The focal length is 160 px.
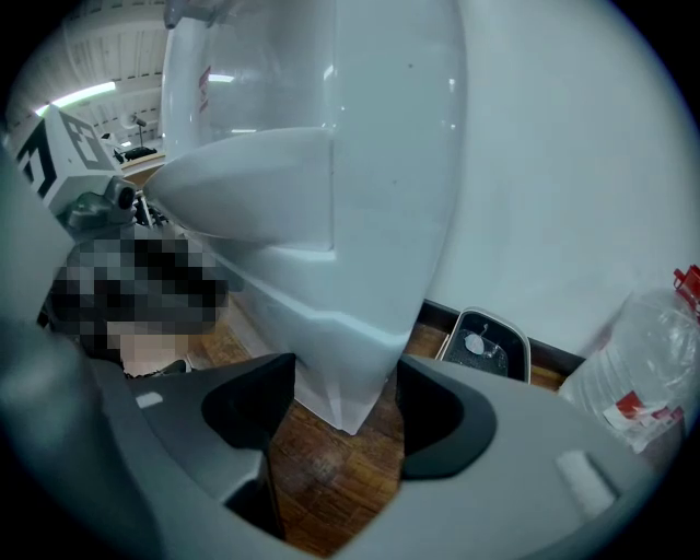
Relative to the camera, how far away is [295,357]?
9.4 cm

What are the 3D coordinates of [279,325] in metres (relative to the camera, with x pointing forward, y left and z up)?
(0.087, 0.040, -0.028)

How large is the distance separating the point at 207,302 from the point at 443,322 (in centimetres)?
48.7

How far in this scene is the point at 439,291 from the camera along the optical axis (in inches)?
14.96

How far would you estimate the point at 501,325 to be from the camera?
0.878ft

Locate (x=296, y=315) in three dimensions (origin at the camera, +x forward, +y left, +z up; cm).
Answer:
(7.1, 2.4, -1.8)

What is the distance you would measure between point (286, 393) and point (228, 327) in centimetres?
55.2

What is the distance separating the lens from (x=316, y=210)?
48 millimetres

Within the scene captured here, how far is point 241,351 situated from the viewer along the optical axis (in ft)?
1.322

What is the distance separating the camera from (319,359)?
82 millimetres

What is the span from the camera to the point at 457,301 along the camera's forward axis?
14.00 inches

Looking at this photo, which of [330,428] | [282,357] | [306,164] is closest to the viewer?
[306,164]

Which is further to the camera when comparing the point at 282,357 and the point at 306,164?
the point at 282,357

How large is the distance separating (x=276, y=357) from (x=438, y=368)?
7.9cm

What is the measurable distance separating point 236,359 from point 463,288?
2.011 ft

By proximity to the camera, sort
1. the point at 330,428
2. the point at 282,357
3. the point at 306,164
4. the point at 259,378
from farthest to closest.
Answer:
1. the point at 330,428
2. the point at 282,357
3. the point at 259,378
4. the point at 306,164

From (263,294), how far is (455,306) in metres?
0.424

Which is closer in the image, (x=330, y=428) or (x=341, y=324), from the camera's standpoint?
(x=341, y=324)

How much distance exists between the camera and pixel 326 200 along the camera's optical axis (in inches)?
1.78

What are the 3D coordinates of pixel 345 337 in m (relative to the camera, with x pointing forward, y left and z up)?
(0.063, 0.002, -0.025)

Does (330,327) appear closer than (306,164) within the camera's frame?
No

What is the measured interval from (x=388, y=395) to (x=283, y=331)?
33.9 cm

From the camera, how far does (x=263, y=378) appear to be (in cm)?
5.8
